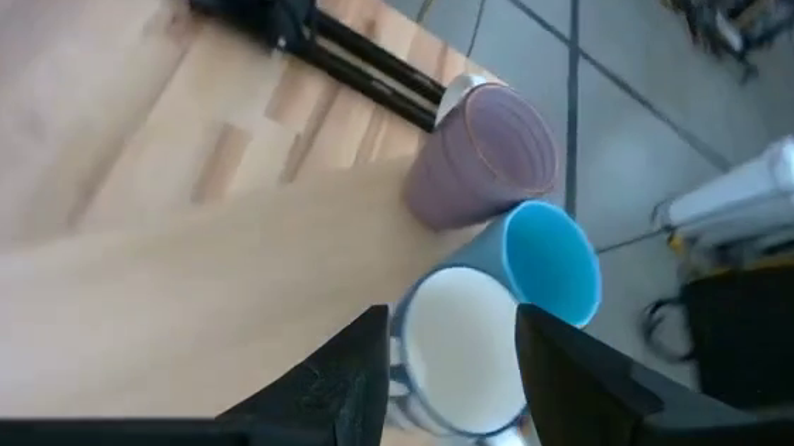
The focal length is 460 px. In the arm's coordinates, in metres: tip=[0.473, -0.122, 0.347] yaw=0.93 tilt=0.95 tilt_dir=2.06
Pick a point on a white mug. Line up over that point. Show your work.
White mug: at (452, 356)
Going straight down, the gripper lands at: (256, 409)
Gap right in the picture ~ 0.066 m
Gap up in the picture ~ 0.018 m
Picture right, in the arm's axes = (cos(yaw), sin(yaw)) = (cos(0.93), sin(0.93)) = (0.598, 0.802)
Picture up, in the arm's axes = (-sin(yaw), cos(yaw)) = (-0.802, 0.598)
Move = gap right * picture right + gap up * picture up = 0.066 * (0.598, 0.802) + 0.018 * (-0.802, 0.598) = (0.025, 0.064) m
New position = tip + move = (0.473, -0.122) + (0.025, 0.064) = (0.498, -0.058) m
Length of the move = sqrt(0.025**2 + 0.064**2) = 0.069 m
Lined up before moving (within 0.02 m)? 0.069 >= 0.02, so no
